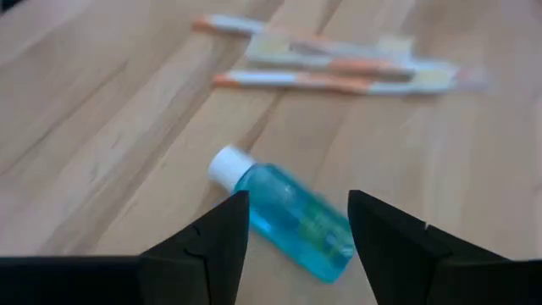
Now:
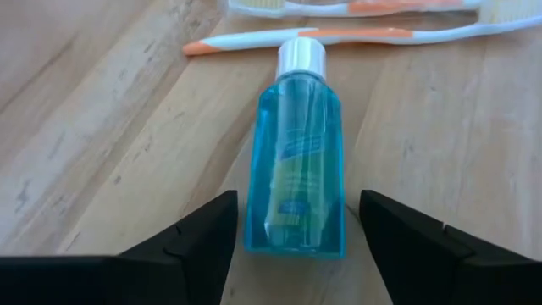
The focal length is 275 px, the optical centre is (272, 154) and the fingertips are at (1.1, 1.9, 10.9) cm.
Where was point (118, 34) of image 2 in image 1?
[162, 61]
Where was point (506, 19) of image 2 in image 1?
[430, 85]
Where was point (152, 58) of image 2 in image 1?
[187, 82]
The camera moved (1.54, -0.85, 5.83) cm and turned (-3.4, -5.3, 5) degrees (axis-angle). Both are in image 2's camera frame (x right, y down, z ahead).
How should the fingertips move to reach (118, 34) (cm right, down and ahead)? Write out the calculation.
Match in image 1: (162, 61)
Lens distortion: small
Corrected for the turn = (162, 61) rotated by (3.4, 5.3, -5) degrees = (180, 55)
Disparity in x = 180 − 118 = 62 px
Pixels from centre = 180 − 272 = -92 px
Depth = (focal length × move right − pixels from centre × move ahead) ÷ disparity = (275 × 1.54 − (-92) × 5.83) ÷ 62 = (423.5 − (-536.36)) ÷ 62 = 959.86 ÷ 62 = 15.5 cm
Right of the camera = (x − centre x) × depth ÷ focal length = (118 − 272) × 15.5 ÷ 275 = -8.7 cm
Down from the camera = (y − centre y) × depth ÷ focal length = (34 − 154) × 15.5 ÷ 275 = -6.8 cm
Offset = (right, down, depth) − fingertips = (-8.7, -6.8, 15.5) − (1.1, 1.9, 10.9) = (-9.8, -8.7, 4.6) cm
Is that point where the fingertips would close? no
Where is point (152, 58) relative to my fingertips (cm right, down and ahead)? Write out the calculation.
Match in image 1: (187, 82)
Lens distortion: small
Corrected for the turn = (187, 82) rotated by (3.4, 5.3, -5) degrees = (206, 73)
Disparity in x = 206 − 152 = 54 px
Pixels from centre = 206 − 272 = -66 px
Depth = (focal length × move right − pixels from centre × move ahead) ÷ disparity = (275 × 1.54 − (-66) × 5.83) ÷ 54 = (423.5 − (-384.78)) ÷ 54 = 808.28 ÷ 54 = 15.0 cm
Right of the camera = (x − centre x) × depth ÷ focal length = (152 − 272) × 15.0 ÷ 275 = -6.5 cm
Down from the camera = (y − centre y) × depth ÷ focal length = (58 − 154) × 15.0 ÷ 275 = -5.2 cm
Offset = (right, down, depth) − fingertips = (-6.5, -5.2, 15.0) − (1.1, 1.9, 10.9) = (-7.6, -7.1, 4.1) cm
Is that point where the fingertips would close? no
